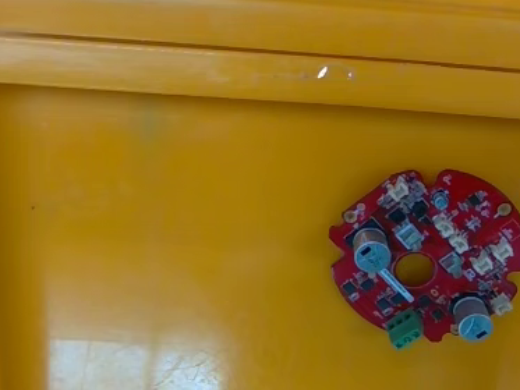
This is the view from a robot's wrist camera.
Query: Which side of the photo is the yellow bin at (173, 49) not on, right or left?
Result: Right.
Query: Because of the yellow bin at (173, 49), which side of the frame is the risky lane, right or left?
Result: Left.
